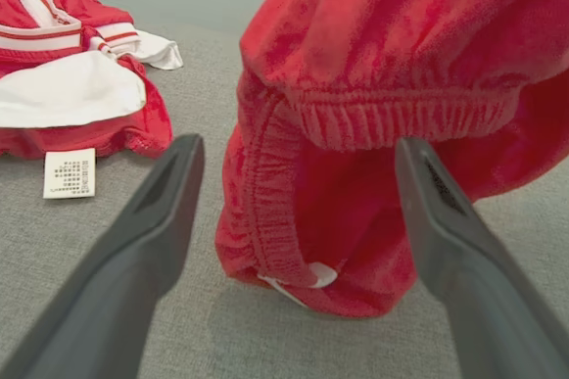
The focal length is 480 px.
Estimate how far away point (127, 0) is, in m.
0.843
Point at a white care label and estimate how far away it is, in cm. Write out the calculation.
Location: (70, 164)
Edges: (44, 173), (93, 173)
Apparent size = 93 - 44 = 49 px
Physical size ≈ 2.6 cm
Distance from the camera = focal length × physical size / apparent size = 480 × 2.6 / 49 = 25.5 cm
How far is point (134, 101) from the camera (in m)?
0.291
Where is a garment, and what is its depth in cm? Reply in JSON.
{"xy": [47, 95], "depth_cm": 28.6}
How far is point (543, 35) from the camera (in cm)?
10.5
